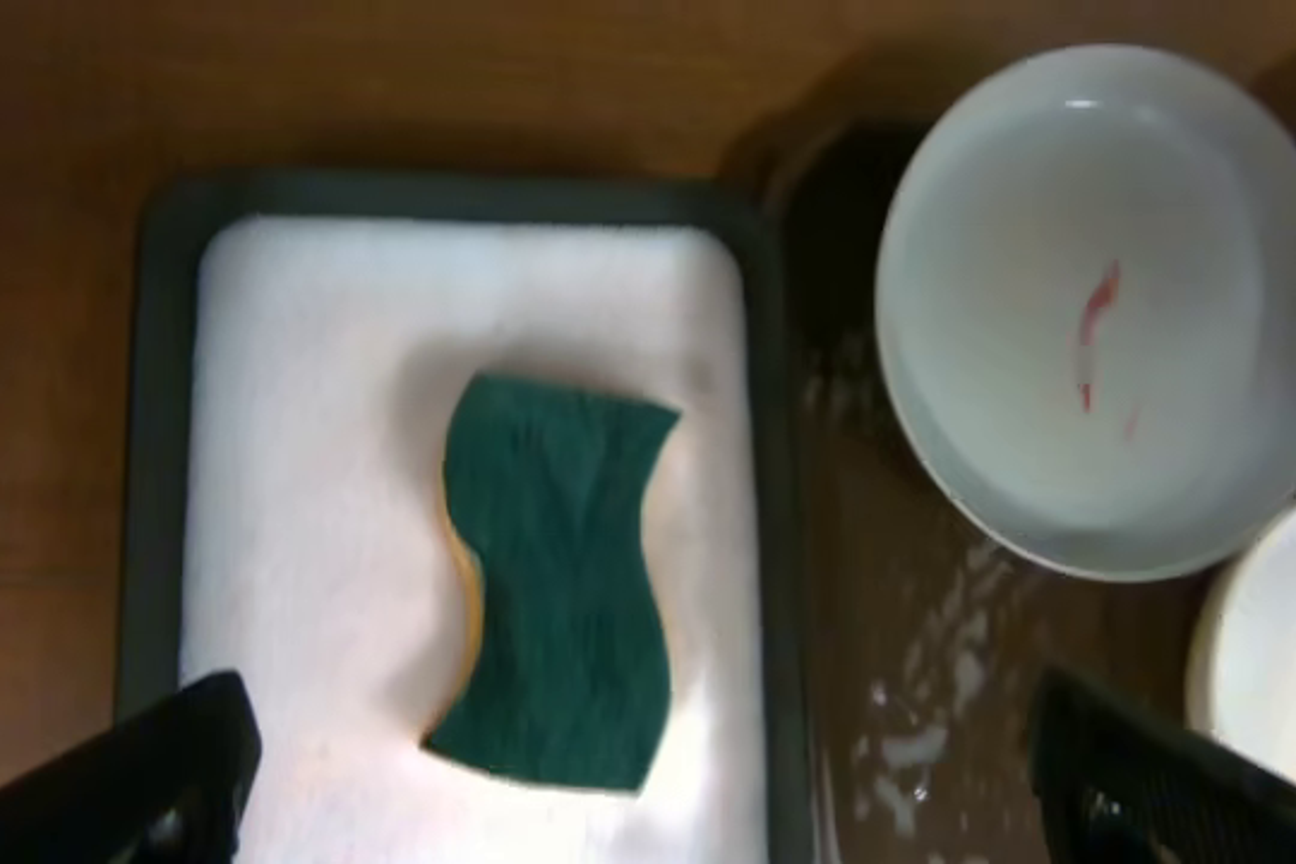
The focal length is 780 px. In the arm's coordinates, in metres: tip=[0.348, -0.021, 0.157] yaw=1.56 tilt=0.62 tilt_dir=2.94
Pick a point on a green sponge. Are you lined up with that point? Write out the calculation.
Green sponge: pixel (560, 577)
Spot straight below the gripper: (576, 615)
Gap right in the picture ≈ -0.005 m
Gap up in the picture ≈ 0.011 m
Picture right, in the arm's axes = (cos(yaw), sin(yaw)) = (cos(1.56), sin(1.56)) = (0.011, 1.000)
Picture up, in the arm's axes = (-sin(yaw), cos(yaw)) = (-1.000, 0.011)
Move = gap right · picture right + gap up · picture up = -0.005 · (0.011, 1.000) + 0.011 · (-1.000, 0.011) = (-0.011, -0.005) m
New position = tip + move = (0.348, -0.021) + (-0.011, -0.005) = (0.337, -0.026) m
Length of the move = √((-0.011)² + (-0.005)²) = 0.012 m
Lined up (within 0.02 m)? 0.012 < 0.02, so yes
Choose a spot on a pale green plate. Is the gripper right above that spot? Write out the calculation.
Pale green plate: pixel (1112, 301)
Spot straight below the gripper: (576, 615)
Gap right in the picture ≈ 0.198 m
Gap up in the picture ≈ 0.114 m
Picture right, in the arm's axes = (cos(yaw), sin(yaw)) = (cos(1.56), sin(1.56)) = (0.011, 1.000)
Picture up, in the arm's axes = (-sin(yaw), cos(yaw)) = (-1.000, 0.011)
Move = gap right · picture right + gap up · picture up = 0.198 · (0.011, 1.000) + 0.114 · (-1.000, 0.011) = (-0.112, 0.199) m
New position = tip + move = (0.348, -0.021) + (-0.112, 0.199) = (0.236, 0.178) m
Length of the move = √((-0.112)² + 0.199²) = 0.228 m
Lined up (within 0.02 m)? 0.228 ≥ 0.02, so no
